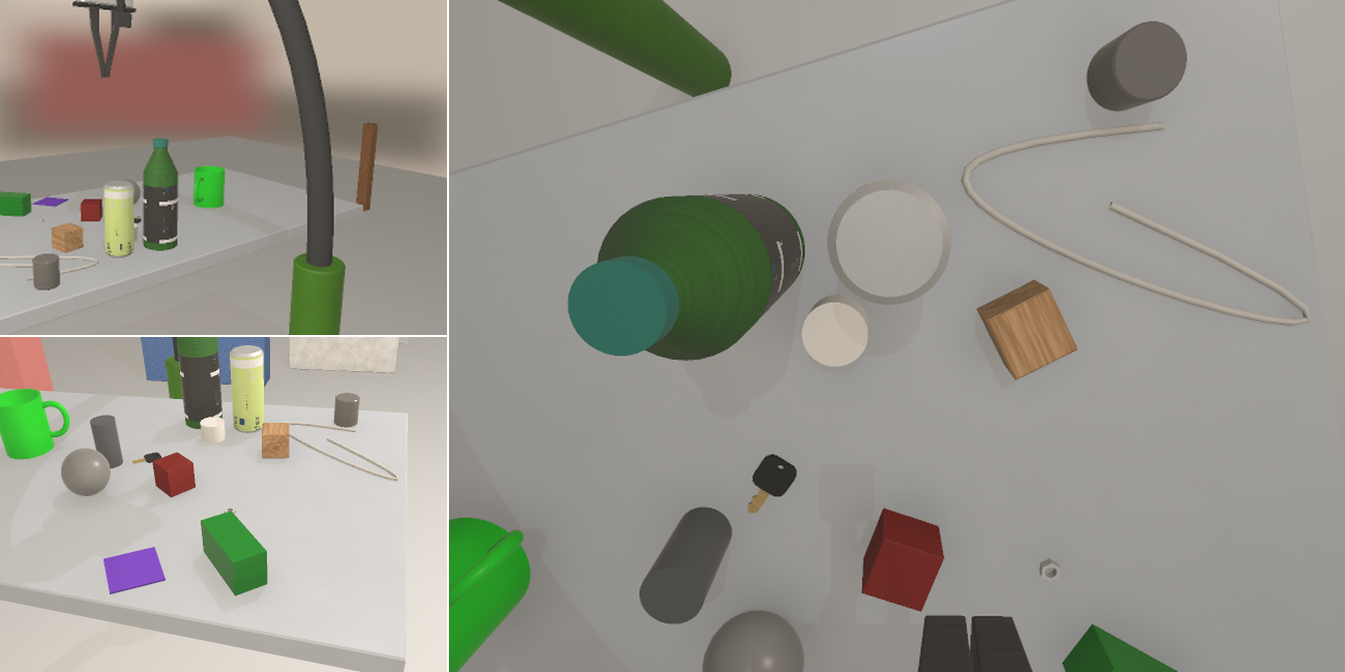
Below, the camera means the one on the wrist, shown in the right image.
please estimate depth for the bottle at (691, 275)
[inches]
About 8.8 in
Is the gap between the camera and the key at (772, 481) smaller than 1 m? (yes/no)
Yes
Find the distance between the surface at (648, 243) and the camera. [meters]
About 0.224 m
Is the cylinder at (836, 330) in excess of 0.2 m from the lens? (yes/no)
Yes
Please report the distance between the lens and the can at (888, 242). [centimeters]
About 27.0 cm
